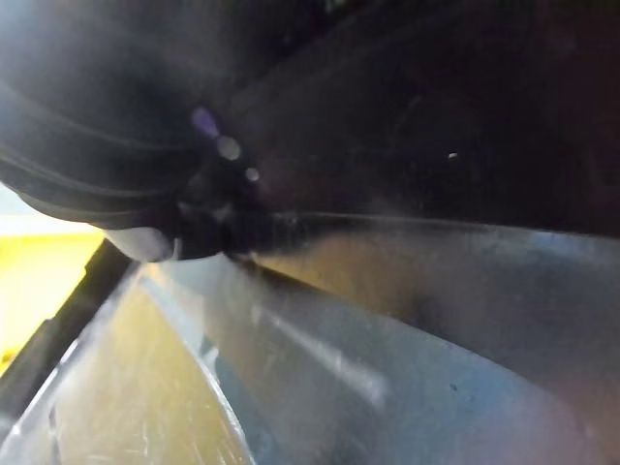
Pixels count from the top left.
So how far away from us is the spot at pixel [394, 70] in this picture (centimetres)? Return JSON. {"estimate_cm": 4.9}
For this image, determine the depth of the spot at pixel [379, 92]. Answer in centimetres. Return JSON. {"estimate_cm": 5.2}
Which is closer to the camera if you compare the spot at pixel [287, 130] and the spot at pixel [599, 17]? Return JSON. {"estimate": "spot at pixel [599, 17]"}
Range to the spot at pixel [546, 170] (centimetres)? Return JSON. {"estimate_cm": 4.3}
Measure the spot at pixel [379, 92] to the spot at pixel [546, 170], straight line. Answer in centimetres. Return JSON. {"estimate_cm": 2.9}
So how far away from us is the spot at pixel [239, 89] in this picture (centimetres)? Return JSON. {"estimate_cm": 5.2}
